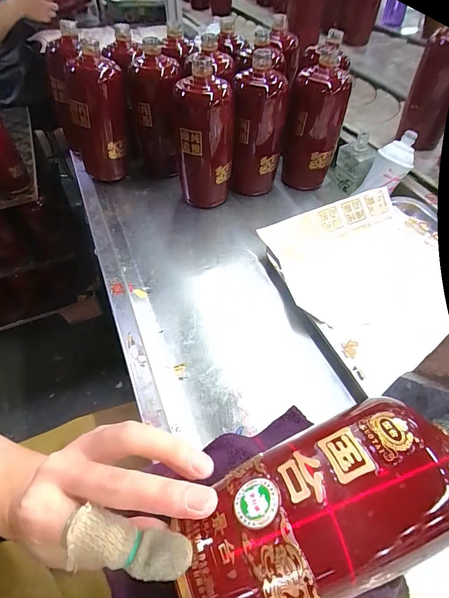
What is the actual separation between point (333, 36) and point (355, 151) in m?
0.200

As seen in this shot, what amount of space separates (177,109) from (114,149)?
0.126 meters

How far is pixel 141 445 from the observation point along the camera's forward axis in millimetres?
190

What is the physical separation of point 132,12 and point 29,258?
986 millimetres

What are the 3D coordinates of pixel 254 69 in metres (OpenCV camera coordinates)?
(0.042, -0.319, 0.464)

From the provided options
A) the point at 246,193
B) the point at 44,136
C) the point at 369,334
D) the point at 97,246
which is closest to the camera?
the point at 369,334

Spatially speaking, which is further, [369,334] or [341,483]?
[369,334]

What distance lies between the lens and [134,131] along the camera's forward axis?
0.584 m

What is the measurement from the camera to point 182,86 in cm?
44.2

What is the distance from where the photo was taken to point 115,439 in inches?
7.57

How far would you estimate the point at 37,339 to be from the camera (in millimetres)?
1171

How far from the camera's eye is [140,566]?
170 millimetres

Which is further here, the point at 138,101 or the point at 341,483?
the point at 138,101

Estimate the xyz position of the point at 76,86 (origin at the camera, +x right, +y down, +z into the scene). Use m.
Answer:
(-0.232, -0.333, 0.524)

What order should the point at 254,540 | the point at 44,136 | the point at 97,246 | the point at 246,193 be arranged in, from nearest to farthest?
the point at 254,540 → the point at 97,246 → the point at 246,193 → the point at 44,136

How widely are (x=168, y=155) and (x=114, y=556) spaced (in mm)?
604

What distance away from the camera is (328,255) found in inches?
17.29

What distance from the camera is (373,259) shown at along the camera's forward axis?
17.70 inches

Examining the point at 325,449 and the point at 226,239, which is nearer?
the point at 325,449

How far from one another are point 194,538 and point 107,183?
55.9 cm

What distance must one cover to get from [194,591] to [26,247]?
1045 millimetres

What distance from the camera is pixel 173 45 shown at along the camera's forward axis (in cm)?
58.8

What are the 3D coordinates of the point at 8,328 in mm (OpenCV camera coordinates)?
(-733, 102, 1135)
